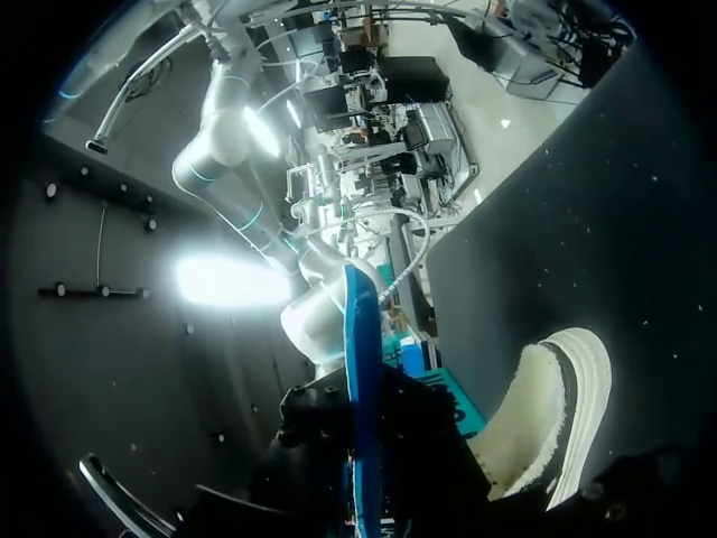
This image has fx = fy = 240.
Question: depth from camera for the spot at (408,189)
Report lengths in metres.
Answer: 2.92 m

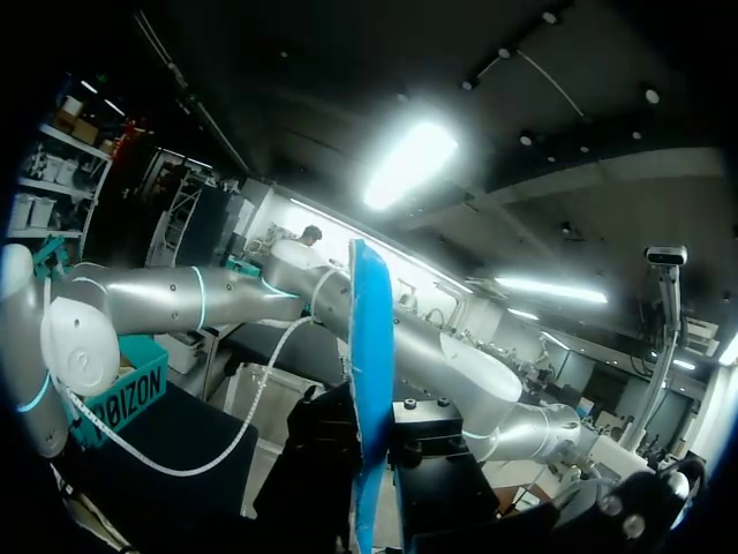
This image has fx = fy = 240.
Question: depth from camera for the spot at (383,159)
Report lengths in metres.
Answer: 2.75 m

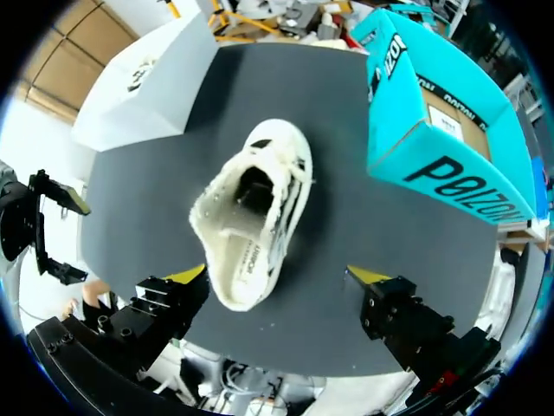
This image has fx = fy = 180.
Question: depth from camera for the spot at (284,102)
Report lengths in metres.
Answer: 0.28 m

